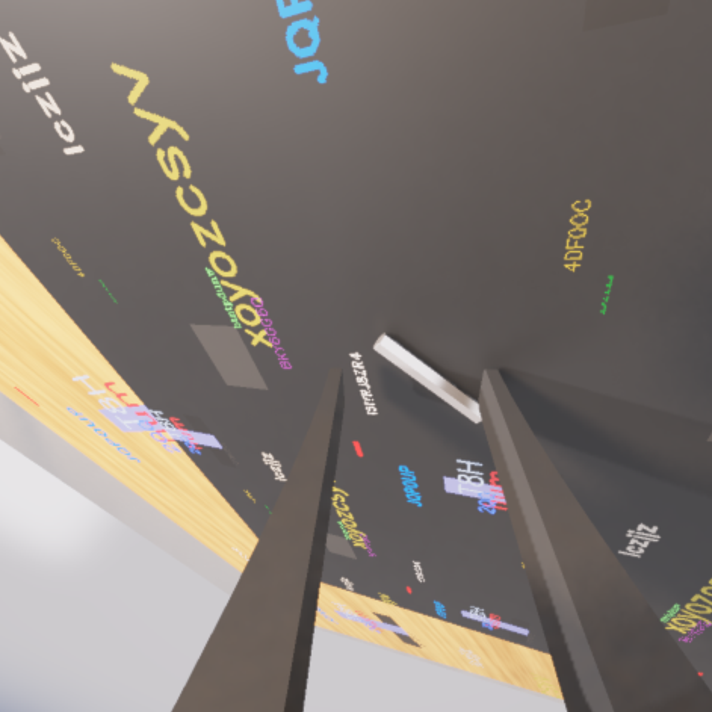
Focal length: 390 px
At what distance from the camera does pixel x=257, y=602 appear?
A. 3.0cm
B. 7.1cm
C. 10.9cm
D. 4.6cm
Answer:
B. 7.1cm
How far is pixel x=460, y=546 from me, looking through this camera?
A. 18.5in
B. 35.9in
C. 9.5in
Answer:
C. 9.5in
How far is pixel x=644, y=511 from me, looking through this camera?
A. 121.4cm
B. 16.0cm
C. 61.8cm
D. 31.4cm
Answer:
B. 16.0cm
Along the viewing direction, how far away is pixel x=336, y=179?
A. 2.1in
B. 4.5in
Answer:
B. 4.5in
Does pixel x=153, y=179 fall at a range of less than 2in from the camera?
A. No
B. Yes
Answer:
A. No
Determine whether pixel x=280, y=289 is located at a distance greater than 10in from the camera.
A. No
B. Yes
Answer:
A. No
